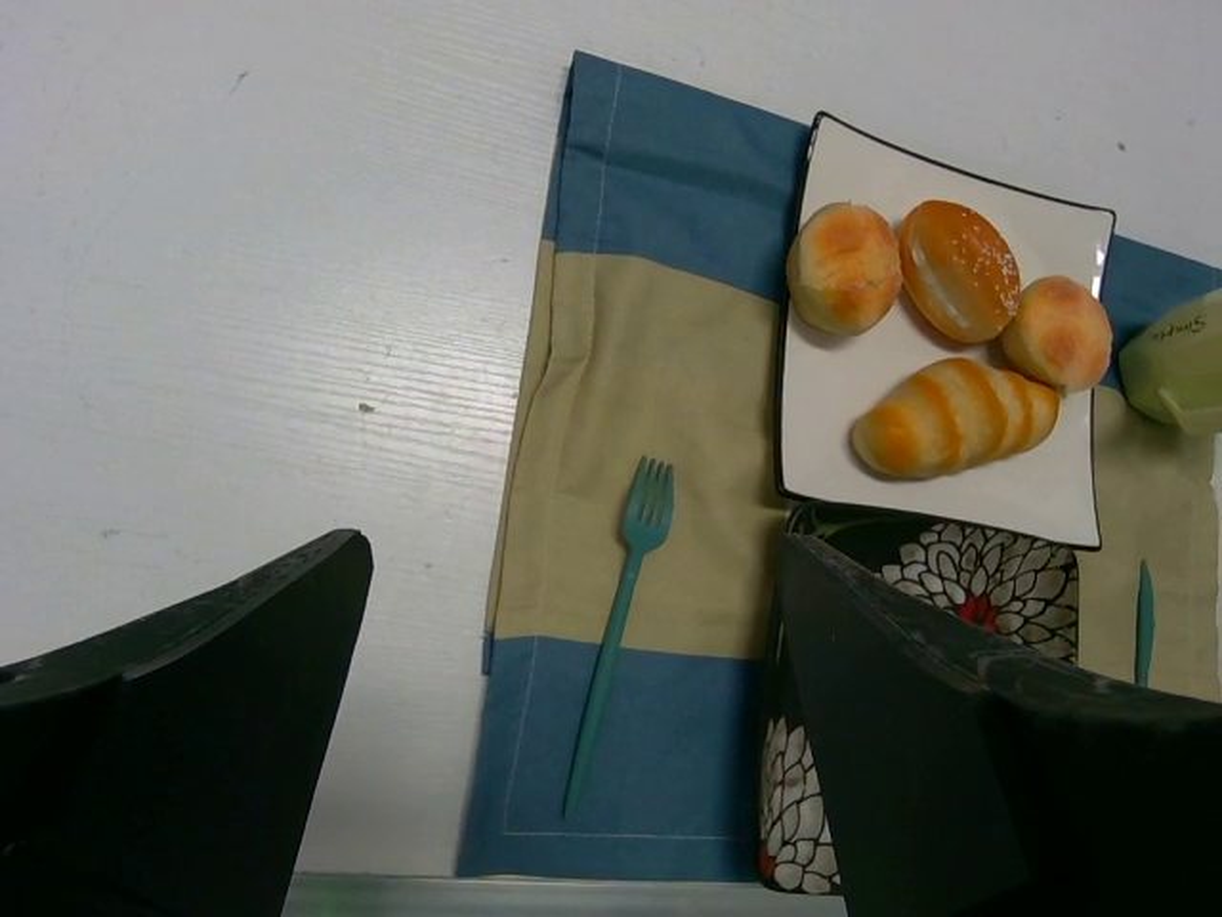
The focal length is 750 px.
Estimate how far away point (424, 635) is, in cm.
34.8
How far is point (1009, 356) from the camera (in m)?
0.427
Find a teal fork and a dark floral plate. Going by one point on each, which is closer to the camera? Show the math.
Teal fork: at (652, 497), depth ≈ 38.1 cm
Dark floral plate: at (1012, 583), depth ≈ 42.4 cm
Compare the depths: 38.1 < 42.4
Answer: teal fork
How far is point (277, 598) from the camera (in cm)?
11.1
